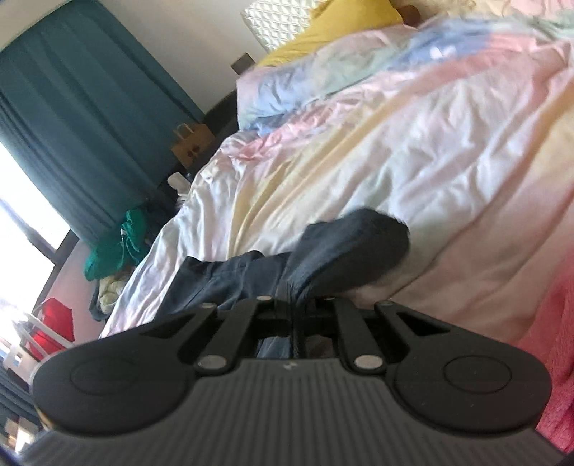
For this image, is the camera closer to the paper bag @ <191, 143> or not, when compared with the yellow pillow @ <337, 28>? no
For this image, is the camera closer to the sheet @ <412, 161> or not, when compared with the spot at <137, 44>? yes
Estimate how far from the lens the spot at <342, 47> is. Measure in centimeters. approx. 62.8 cm
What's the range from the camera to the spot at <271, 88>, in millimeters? approx. 812 mm
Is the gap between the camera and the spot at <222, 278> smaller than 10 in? no
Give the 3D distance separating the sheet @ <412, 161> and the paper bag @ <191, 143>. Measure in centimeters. approx. 159.1 cm
